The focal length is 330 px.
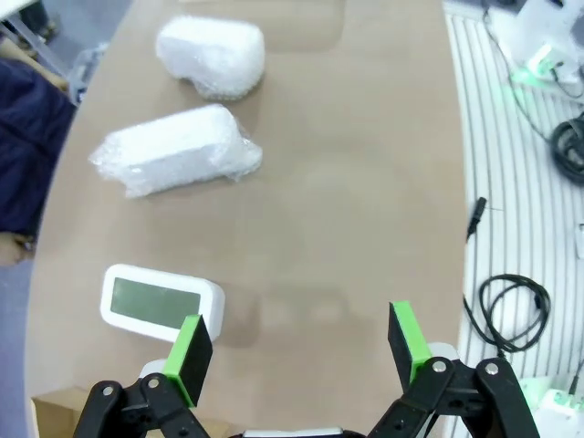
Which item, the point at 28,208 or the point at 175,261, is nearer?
the point at 175,261

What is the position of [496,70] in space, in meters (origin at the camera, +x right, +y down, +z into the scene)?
(0.435, -0.329, 0.566)

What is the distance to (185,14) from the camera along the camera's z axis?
479mm

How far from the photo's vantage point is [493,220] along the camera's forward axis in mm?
495

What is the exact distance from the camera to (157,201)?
15.70 inches

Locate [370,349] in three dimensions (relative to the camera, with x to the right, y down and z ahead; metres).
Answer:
(0.083, 0.138, 0.340)

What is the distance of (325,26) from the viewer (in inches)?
17.61

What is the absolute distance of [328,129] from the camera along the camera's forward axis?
1.328 feet

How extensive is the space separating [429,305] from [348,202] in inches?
5.98

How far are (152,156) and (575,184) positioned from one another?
0.744m

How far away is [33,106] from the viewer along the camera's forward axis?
0.452 meters

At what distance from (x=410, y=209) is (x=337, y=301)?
0.137 m

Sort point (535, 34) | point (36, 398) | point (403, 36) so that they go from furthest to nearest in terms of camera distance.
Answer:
point (535, 34)
point (403, 36)
point (36, 398)

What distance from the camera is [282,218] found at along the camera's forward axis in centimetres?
38.2

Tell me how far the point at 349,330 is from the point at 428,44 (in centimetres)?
42.8

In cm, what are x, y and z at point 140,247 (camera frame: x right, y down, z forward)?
(-19.3, 3.0, 38.6)

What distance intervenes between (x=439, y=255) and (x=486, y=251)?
0.641 feet

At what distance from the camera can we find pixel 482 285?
0.467 meters

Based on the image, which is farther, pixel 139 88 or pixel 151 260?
pixel 139 88

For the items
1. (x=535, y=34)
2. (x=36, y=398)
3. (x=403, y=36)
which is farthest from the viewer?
(x=535, y=34)

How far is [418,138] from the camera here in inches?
15.52

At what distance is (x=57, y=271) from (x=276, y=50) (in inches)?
17.83

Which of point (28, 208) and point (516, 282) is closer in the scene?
point (516, 282)
